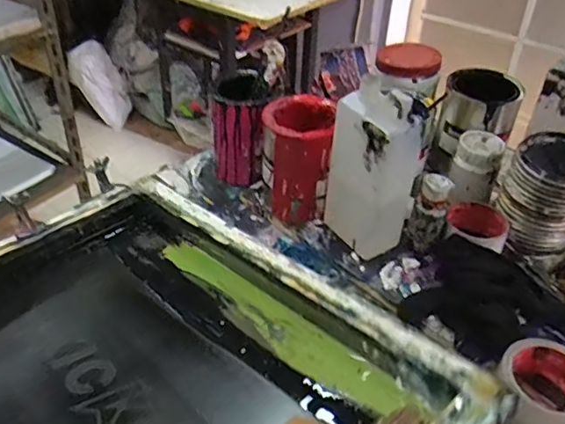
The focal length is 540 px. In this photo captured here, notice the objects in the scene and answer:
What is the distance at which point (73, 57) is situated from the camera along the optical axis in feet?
8.094

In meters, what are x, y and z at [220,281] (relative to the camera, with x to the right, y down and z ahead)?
(-0.073, 0.082, 0.638)

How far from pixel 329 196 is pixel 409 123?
6.53 inches

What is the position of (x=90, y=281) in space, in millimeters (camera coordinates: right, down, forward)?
(-236, 86, 667)

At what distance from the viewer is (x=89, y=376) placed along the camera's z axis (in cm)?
53.6

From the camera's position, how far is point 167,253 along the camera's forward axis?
2.284 feet

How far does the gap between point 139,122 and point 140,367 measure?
220.5 centimetres

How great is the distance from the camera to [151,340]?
0.569m

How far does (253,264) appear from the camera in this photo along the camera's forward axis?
1.990ft

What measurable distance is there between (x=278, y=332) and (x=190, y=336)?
0.305 feet

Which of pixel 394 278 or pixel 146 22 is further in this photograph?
pixel 146 22

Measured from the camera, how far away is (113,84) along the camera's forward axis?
253.6cm

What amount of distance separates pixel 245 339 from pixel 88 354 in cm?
16.5

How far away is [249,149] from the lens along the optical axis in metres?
0.805

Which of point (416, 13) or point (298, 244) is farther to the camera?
point (416, 13)

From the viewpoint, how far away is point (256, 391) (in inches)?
19.62

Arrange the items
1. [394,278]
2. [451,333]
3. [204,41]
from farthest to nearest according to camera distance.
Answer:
[204,41] → [394,278] → [451,333]

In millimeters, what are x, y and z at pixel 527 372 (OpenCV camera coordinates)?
(262, 171, 578)

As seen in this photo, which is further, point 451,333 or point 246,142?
point 246,142

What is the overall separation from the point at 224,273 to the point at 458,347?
0.282 metres

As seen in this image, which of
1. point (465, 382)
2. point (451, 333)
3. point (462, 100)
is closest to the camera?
point (465, 382)

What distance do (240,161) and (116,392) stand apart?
0.407 meters

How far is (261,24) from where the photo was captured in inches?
62.74
